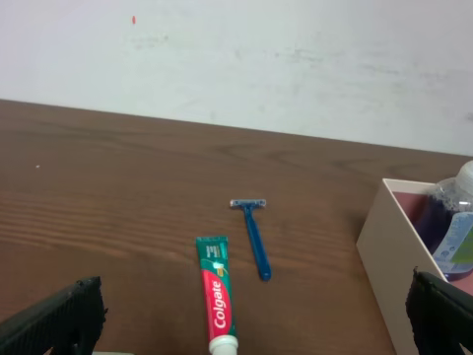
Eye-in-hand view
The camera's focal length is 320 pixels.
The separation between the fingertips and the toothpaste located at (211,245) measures 23.7 cm.
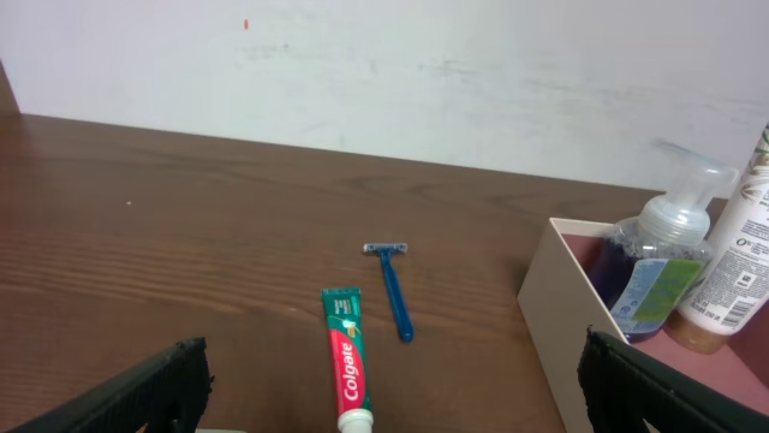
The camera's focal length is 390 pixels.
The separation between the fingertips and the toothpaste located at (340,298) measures 23.7 cm.
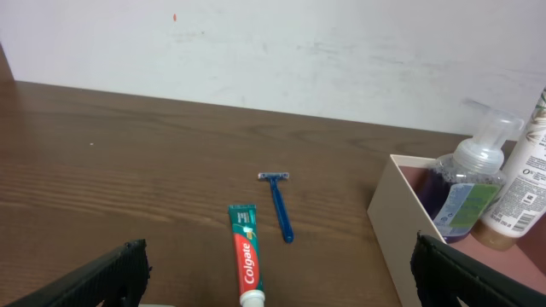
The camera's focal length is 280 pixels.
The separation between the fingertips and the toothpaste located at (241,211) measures 23.7 cm.
